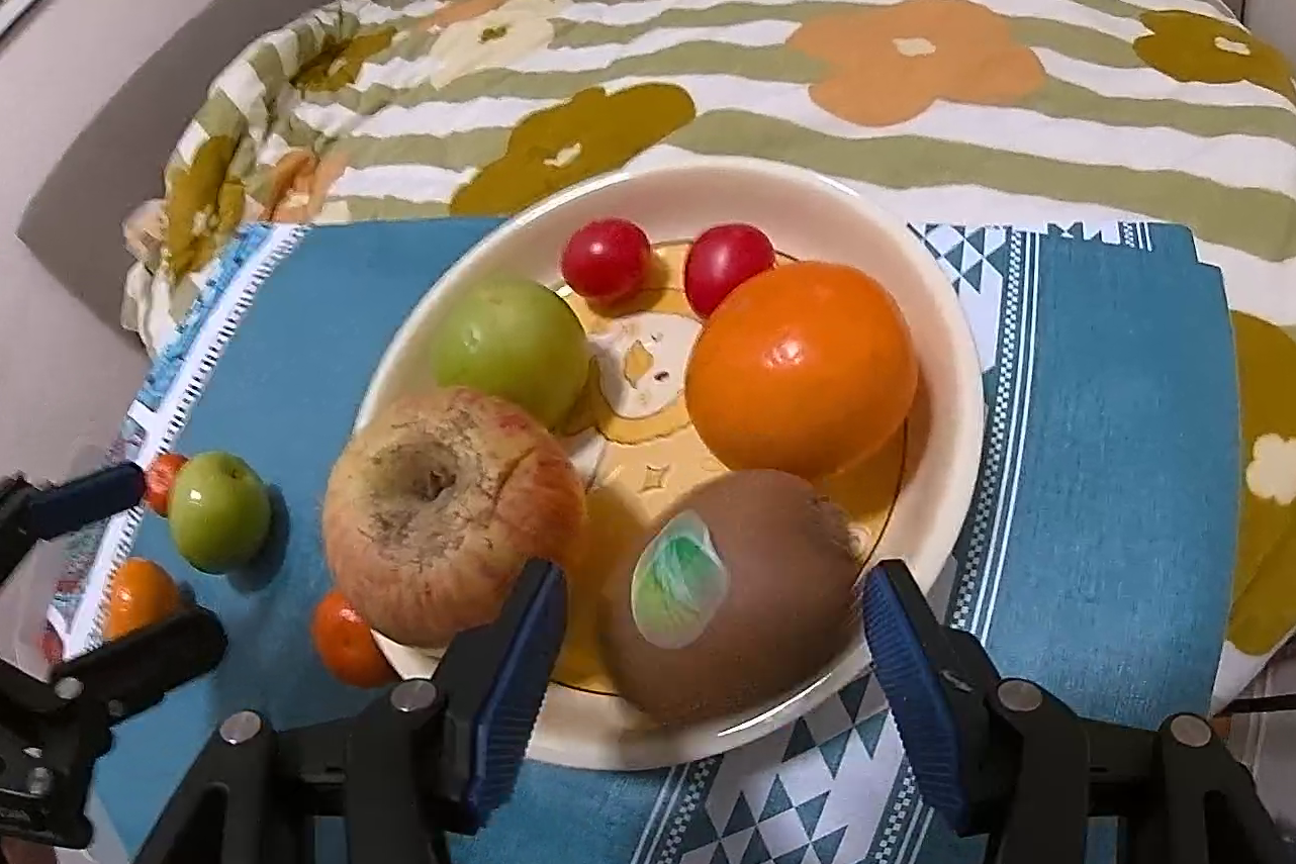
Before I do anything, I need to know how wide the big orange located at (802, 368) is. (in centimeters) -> Probably around 5.8 centimetres.
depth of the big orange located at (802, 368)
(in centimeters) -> The camera is 13.9 centimetres from the big orange located at (802, 368).
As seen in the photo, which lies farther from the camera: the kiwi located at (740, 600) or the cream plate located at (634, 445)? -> Probably the cream plate.
